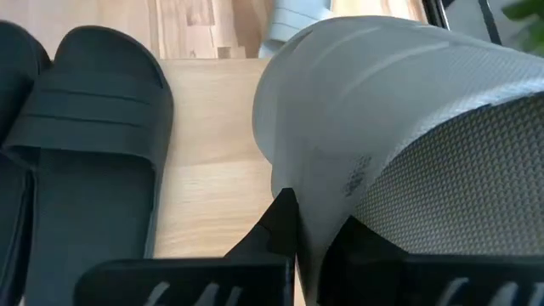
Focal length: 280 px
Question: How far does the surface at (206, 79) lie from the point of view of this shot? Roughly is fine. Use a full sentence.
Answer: Seen from the camera, the surface at (206, 79) lies at a depth of 0.27 metres.

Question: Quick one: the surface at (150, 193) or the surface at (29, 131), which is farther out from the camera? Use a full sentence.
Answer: Of the surface at (29, 131) and the surface at (150, 193), the one sitting further away is the surface at (150, 193).

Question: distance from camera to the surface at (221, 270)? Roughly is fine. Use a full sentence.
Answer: Seen from the camera, the surface at (221, 270) lies at a depth of 0.03 metres.

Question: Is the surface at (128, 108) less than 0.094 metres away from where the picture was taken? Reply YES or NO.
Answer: NO.

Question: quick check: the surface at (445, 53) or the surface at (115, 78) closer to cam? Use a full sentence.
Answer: In this photo, of the surface at (445, 53) and the surface at (115, 78), the one closer to the camera is the surface at (445, 53).

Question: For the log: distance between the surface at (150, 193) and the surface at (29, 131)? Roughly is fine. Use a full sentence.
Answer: A string stretched from the surface at (150, 193) to the surface at (29, 131) would measure 0.08 metres.

